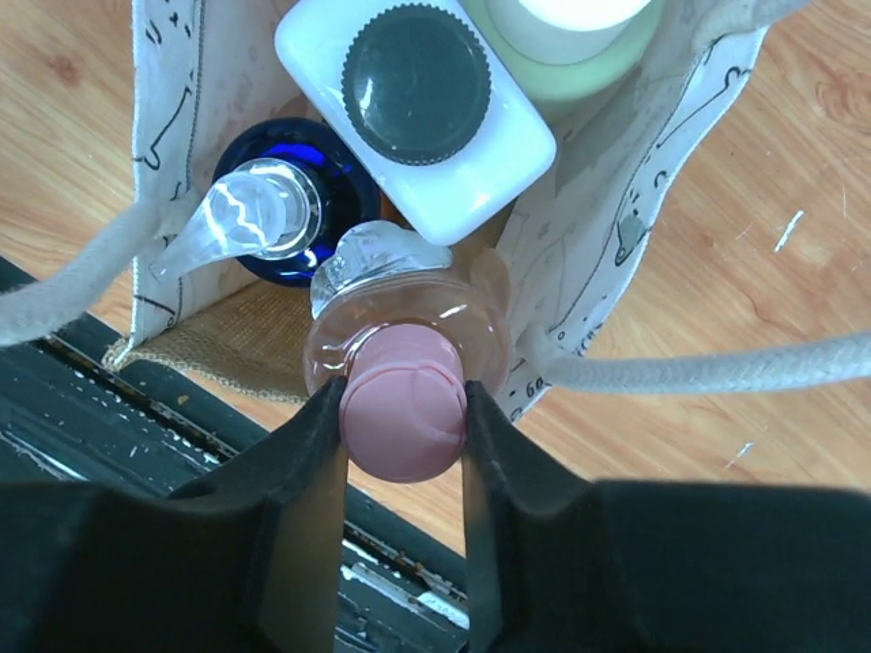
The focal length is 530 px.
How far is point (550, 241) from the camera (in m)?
0.232
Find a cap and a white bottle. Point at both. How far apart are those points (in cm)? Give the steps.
Cap: pixel (403, 402), depth ≈ 12.1 cm
White bottle: pixel (406, 80), depth ≈ 12.1 cm
Difference in the image plane ≈ 7.3 cm
Depth difference = 12.1 - 12.1 = 0.0 cm
Total distance = sqrt(difference in the image plane^2 + depth difference^2) = sqrt(7.3^2 + 0.0^2) = 7.3 cm
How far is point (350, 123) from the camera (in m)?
0.137
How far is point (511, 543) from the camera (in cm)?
6.3
